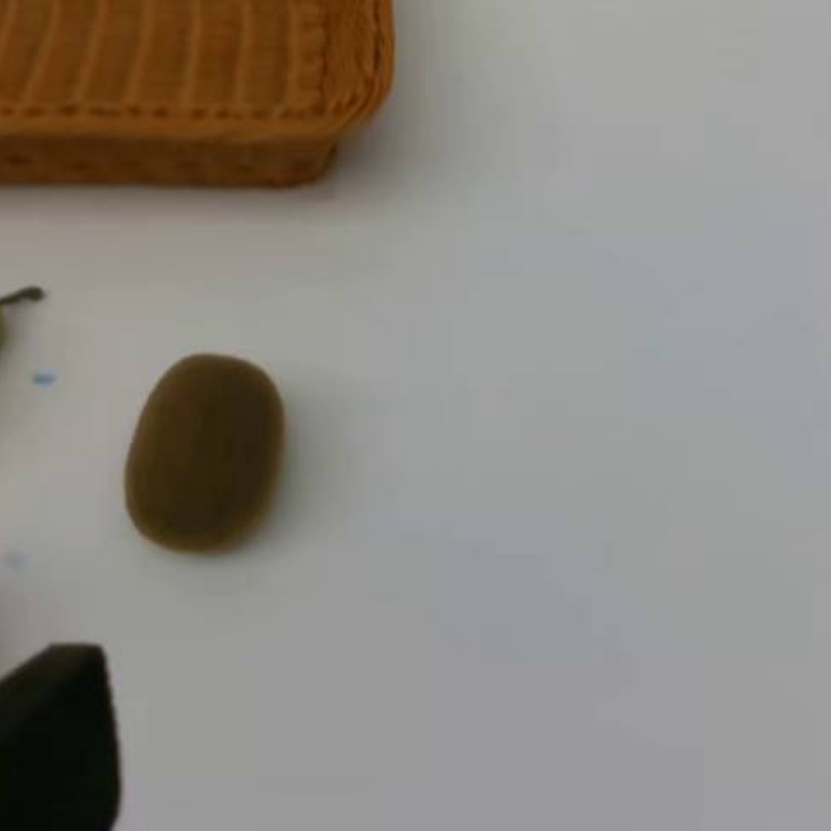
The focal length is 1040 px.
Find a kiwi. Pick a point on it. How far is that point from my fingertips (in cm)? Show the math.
Where the fingertips would meet: pixel (520, 692), depth: about 12.0 cm
Kiwi: pixel (203, 452), depth: about 39.1 cm
Forward = object depth - fingertip depth = 39.1 - 12.0 = 27.1 cm
Right of the fingertips: about -10.8 cm
Down from the fingertips: about -2.0 cm
Distance = sqrt(forward^2 + right^2 + down^2) = sqrt(27.1^2 + (-10.8)^2 + (-2.0)^2) = 29.2 cm
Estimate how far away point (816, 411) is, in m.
0.457
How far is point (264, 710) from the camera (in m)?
0.375
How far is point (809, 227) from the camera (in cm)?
52.0
